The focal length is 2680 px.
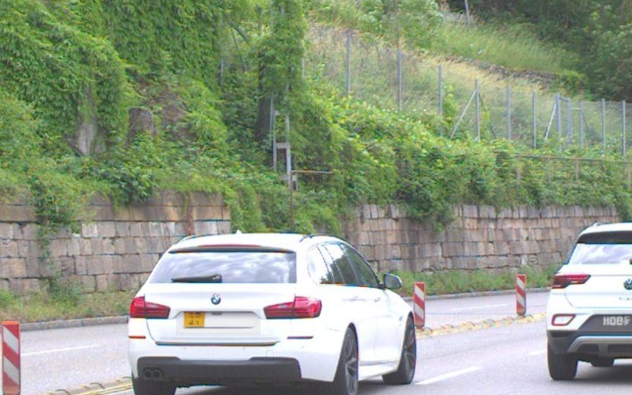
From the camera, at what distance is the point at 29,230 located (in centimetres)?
4072

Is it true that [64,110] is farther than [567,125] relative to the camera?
No

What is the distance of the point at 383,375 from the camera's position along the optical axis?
76.8 feet

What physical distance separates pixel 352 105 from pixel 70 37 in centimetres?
1152

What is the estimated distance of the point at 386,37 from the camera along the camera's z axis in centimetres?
6287

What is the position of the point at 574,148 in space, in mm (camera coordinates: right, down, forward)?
(6622, -1246, 68629)

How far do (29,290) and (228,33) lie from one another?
13.4 metres

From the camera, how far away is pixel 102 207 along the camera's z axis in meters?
42.4

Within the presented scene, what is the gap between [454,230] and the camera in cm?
5781

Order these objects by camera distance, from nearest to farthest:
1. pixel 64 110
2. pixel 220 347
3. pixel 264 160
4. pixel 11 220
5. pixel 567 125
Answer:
pixel 220 347 → pixel 11 220 → pixel 64 110 → pixel 264 160 → pixel 567 125

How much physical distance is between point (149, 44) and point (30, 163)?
7.92 meters

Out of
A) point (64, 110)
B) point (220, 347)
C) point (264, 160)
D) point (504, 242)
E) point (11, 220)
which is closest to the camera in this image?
point (220, 347)

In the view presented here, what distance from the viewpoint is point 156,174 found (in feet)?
147

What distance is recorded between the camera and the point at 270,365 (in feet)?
69.9

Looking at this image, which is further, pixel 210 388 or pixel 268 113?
pixel 268 113

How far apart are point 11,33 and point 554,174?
23.4 meters

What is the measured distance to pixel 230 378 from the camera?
21.4 metres

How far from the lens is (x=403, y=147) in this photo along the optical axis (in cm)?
5571

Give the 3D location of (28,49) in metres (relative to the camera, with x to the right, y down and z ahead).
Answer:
(-4.71, -2.40, 44.02)

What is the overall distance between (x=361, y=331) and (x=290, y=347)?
48.9 inches

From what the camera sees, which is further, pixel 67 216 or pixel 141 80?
pixel 141 80

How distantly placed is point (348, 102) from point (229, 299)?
111ft

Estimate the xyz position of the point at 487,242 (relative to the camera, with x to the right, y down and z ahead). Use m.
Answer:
(3.82, 0.99, 59.61)
